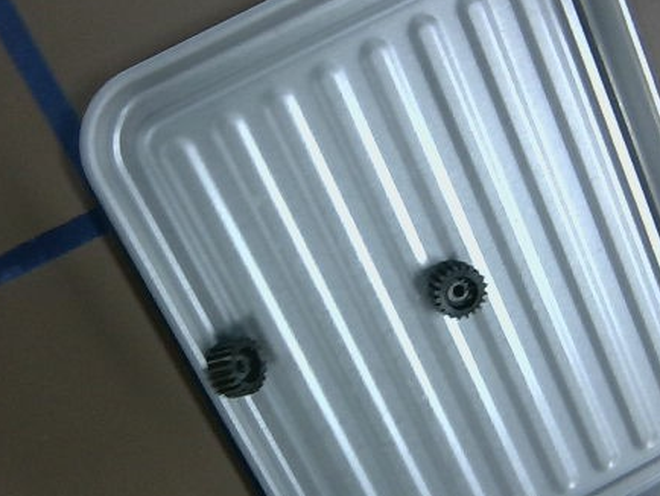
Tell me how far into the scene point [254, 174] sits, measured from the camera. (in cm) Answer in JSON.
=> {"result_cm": 26.4}
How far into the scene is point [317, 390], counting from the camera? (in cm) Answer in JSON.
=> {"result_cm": 28.1}
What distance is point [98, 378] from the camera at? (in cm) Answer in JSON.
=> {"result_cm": 27.2}
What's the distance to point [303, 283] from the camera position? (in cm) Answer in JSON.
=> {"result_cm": 27.3}
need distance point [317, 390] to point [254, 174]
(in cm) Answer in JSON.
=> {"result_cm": 8.9}
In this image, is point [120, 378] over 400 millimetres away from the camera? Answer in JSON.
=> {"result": false}
